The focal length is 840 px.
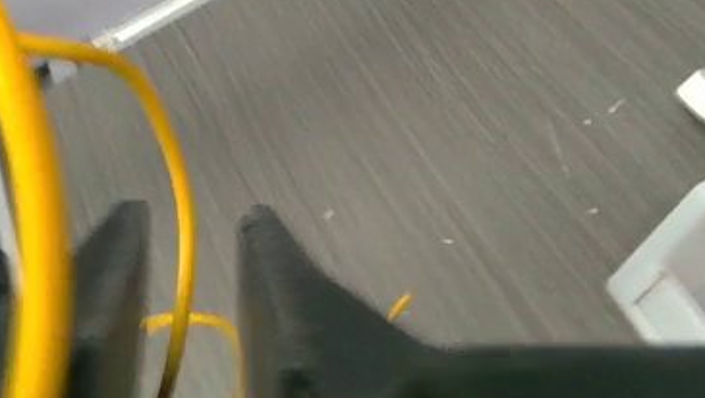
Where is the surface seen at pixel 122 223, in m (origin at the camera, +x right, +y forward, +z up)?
(-0.036, 0.127, -0.004)

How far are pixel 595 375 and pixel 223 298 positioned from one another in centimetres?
44.7

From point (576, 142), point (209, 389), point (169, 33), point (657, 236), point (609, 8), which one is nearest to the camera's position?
point (657, 236)

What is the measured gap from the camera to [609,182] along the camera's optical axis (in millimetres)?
459

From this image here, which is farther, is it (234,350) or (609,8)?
(609,8)

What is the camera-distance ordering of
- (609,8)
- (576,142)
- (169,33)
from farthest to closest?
(169,33)
(609,8)
(576,142)

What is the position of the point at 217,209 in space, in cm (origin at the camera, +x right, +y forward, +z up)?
(-8.4, 50.7, -0.6)

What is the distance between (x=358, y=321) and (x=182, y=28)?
0.542m

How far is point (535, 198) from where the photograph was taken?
0.464 meters

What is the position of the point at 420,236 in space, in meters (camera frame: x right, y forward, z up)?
(0.034, 0.467, -0.019)

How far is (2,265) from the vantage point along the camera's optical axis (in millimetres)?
502

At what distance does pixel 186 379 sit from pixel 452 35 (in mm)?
265

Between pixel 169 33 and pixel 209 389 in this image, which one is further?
pixel 169 33

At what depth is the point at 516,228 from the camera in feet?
1.496

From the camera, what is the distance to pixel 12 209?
1.813ft

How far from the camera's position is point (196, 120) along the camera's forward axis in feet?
1.802

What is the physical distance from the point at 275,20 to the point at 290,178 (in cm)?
13.8

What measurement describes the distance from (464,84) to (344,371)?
45.1 centimetres

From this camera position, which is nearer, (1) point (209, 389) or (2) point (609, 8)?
(1) point (209, 389)

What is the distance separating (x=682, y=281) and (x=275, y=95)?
263 mm

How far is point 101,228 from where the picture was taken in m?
0.122

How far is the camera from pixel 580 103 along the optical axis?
488 mm

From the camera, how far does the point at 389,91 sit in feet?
1.719
